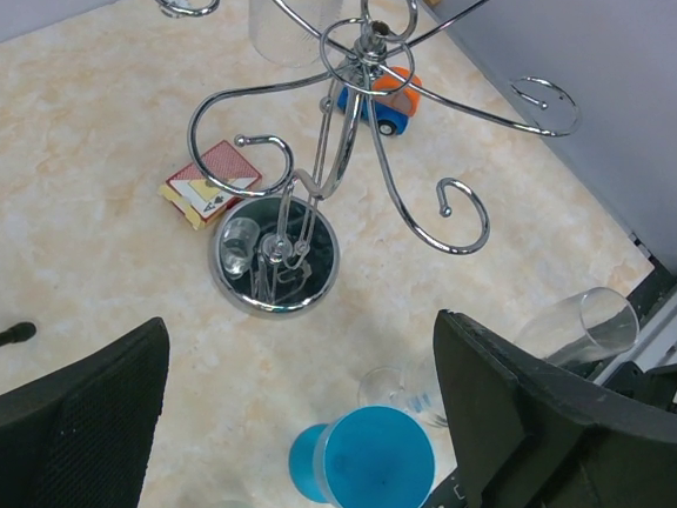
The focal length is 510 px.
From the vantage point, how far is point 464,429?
122mm

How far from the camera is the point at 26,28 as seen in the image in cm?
59.2

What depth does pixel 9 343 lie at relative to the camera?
0.469 m

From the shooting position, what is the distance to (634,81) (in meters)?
0.689

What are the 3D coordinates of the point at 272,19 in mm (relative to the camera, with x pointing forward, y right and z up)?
(687, -91, 318)

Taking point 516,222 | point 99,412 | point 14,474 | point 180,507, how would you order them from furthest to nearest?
1. point 516,222
2. point 180,507
3. point 99,412
4. point 14,474

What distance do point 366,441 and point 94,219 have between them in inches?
14.55

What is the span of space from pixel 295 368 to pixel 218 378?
0.082 meters

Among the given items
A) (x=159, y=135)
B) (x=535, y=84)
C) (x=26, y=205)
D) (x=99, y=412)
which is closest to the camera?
(x=99, y=412)

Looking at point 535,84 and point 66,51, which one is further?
point 535,84

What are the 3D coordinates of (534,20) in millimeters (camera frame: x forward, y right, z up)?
(746, 280, 335)

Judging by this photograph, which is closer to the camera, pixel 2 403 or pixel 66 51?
pixel 2 403

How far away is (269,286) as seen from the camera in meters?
0.545

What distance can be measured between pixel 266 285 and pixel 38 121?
323 millimetres

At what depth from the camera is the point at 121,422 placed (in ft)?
0.342

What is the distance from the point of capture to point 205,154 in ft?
1.898

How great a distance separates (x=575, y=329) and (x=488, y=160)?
1.189 feet

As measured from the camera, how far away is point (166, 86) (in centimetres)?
62.0

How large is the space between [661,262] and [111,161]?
76.3 centimetres

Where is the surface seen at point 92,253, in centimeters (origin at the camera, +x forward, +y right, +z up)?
(52.2, -26.1, 0.1)

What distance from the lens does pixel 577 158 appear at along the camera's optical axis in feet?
2.522

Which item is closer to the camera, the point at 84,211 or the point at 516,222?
the point at 84,211

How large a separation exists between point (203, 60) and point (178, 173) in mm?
182
